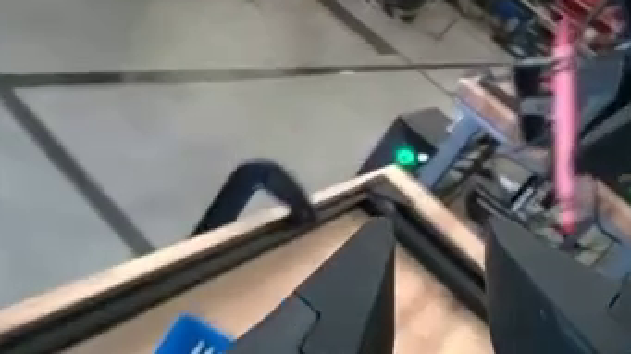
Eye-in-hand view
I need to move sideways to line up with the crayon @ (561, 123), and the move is 6 centimeters right.
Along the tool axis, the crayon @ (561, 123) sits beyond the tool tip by 15 centimeters.
